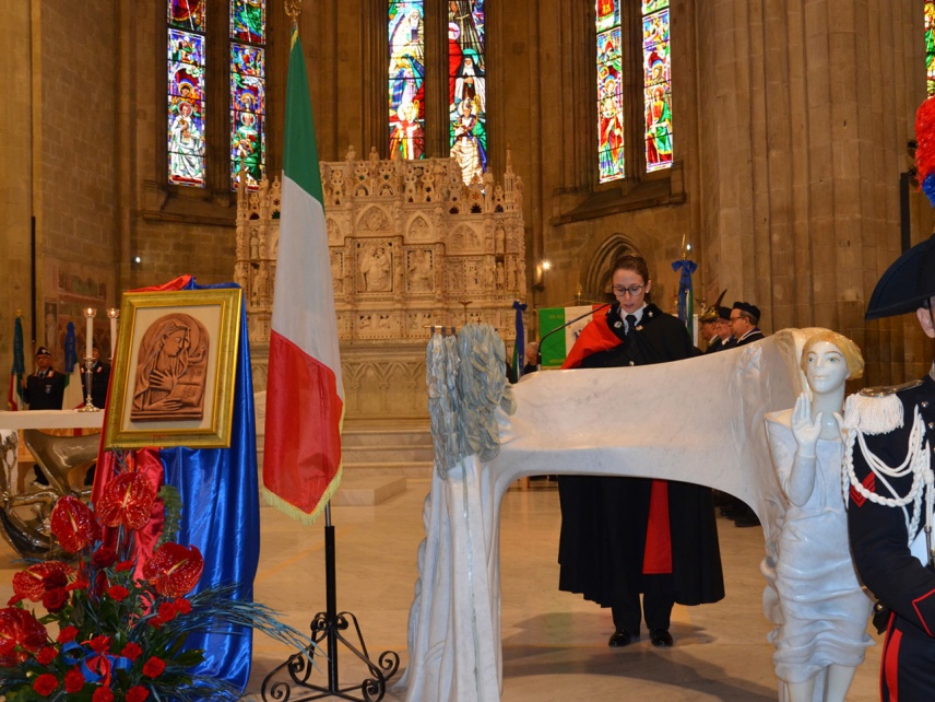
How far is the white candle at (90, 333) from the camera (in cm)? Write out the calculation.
Opposite edges: (90, 307), (90, 359)
True size: about 32.3 cm
Apparent size = 359 - 307 = 52 px
Focal length: about 1020 px
Depth = focal length * true size / apparent size = 1020 * 32.3 / 52 = 633.6 cm
